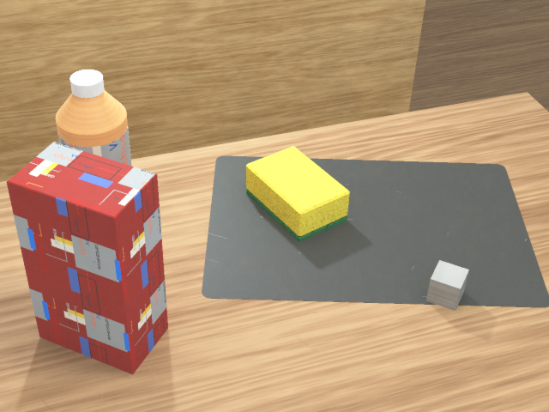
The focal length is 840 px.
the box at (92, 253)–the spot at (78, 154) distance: 7.8cm.
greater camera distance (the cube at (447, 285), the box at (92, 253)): The cube.
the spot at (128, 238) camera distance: 61.2cm.
